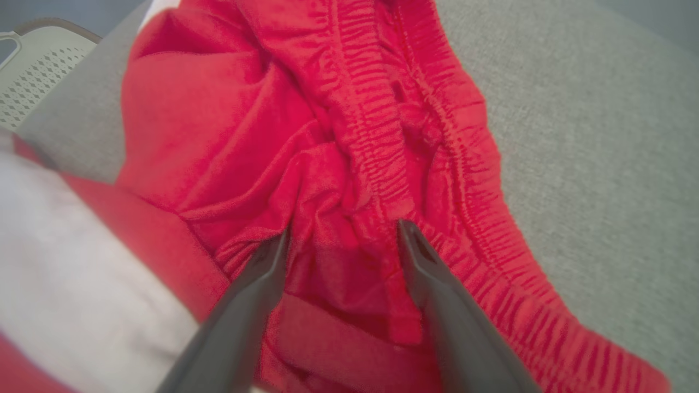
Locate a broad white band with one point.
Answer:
(71,273)

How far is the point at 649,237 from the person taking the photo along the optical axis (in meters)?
0.102

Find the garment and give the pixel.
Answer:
(349, 137)

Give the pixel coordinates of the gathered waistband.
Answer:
[377, 137]
